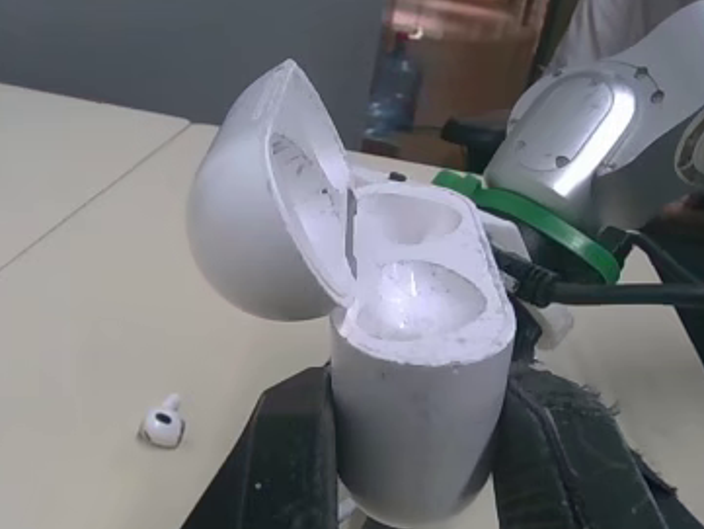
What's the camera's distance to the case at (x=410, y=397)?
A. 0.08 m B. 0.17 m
A
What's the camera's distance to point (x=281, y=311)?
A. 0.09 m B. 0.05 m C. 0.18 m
A
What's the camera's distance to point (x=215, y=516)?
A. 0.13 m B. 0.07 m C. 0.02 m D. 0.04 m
B
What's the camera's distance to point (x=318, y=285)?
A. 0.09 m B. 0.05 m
A
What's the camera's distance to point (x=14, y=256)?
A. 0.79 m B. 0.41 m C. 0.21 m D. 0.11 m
B
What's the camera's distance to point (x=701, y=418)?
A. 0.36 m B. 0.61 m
A
